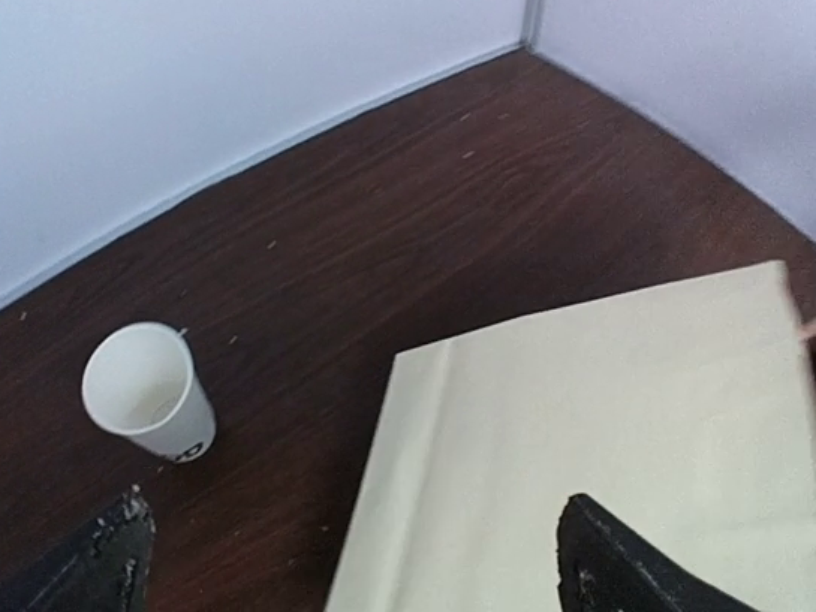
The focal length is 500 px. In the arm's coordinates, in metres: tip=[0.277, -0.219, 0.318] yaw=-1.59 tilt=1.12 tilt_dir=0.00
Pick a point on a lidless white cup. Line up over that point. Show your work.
Lidless white cup: pixel (142, 391)
Where the gripper would land: (369, 597)
Gap right in the picture: about -0.191 m
Gap up in the picture: about 0.151 m
Picture right, in the arm's axes = (cos(yaw), sin(yaw)) = (cos(-1.59), sin(-1.59)) = (-0.019, -1.000)
Picture up, in the arm's axes = (-sin(yaw), cos(yaw)) = (1.000, -0.019)
Move = gap right * picture right + gap up * picture up = -0.191 * (-0.019, -1.000) + 0.151 * (1.000, -0.019) = (0.155, 0.188) m
New position = tip + move = (0.277, -0.219) + (0.155, 0.188) = (0.432, -0.031) m
Length of the move = sqrt(0.155^2 + 0.188^2) = 0.244 m
Lined up before moving (within 0.02 m)? 0.244 >= 0.02, so no
